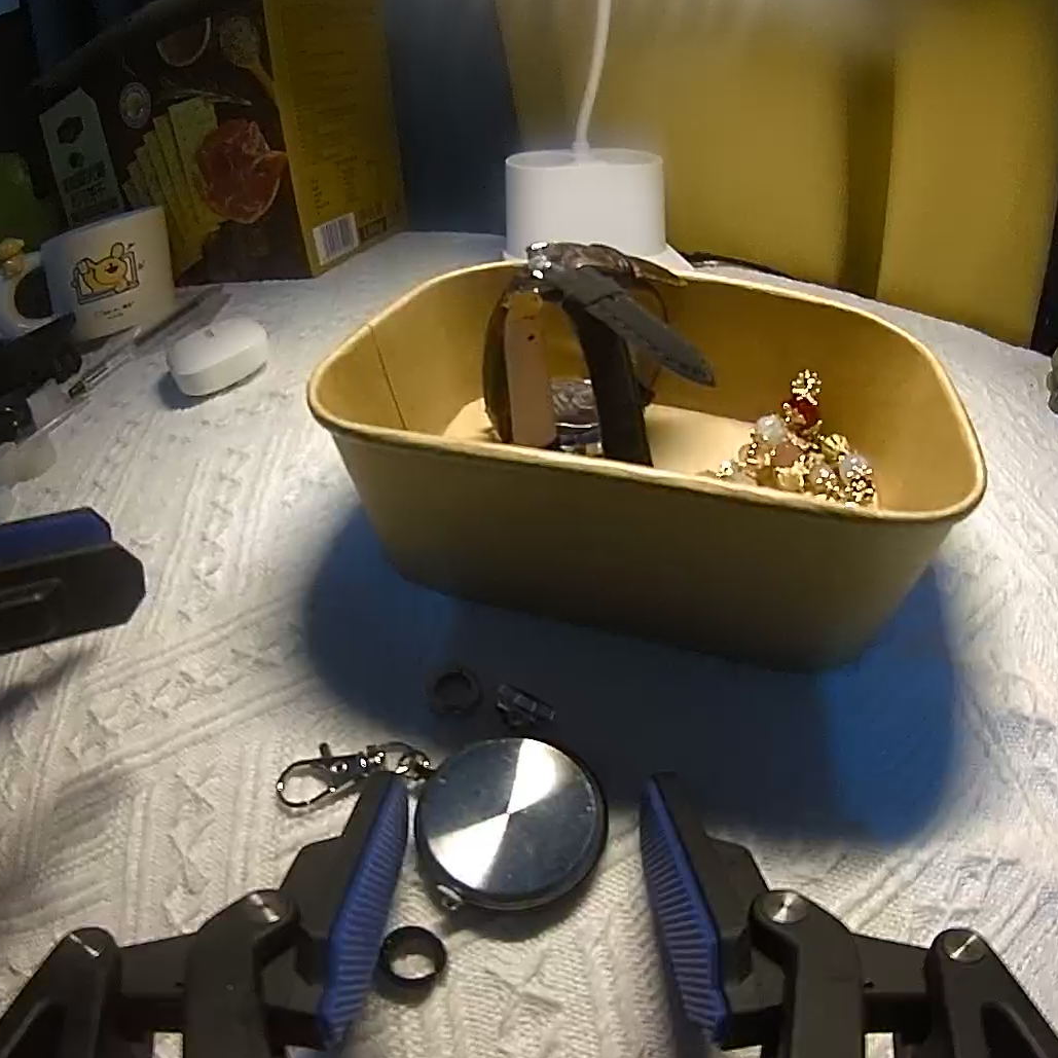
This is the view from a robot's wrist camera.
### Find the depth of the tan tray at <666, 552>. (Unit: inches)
5 inches

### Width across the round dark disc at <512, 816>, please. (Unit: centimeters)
4 centimeters

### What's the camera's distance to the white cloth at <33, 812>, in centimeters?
13 centimeters

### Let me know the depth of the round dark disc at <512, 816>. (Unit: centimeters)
12 centimeters

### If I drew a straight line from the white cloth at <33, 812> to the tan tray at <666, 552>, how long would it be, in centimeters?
18 centimeters

